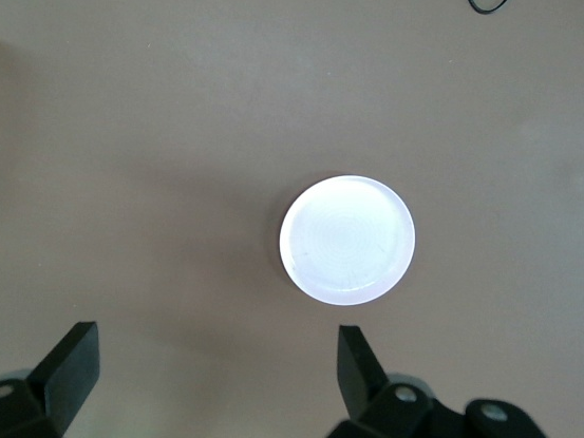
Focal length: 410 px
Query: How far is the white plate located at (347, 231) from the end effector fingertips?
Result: 16.8 inches
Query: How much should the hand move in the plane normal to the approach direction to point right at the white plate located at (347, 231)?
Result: 6.0 inches to the right; 1.9 inches down
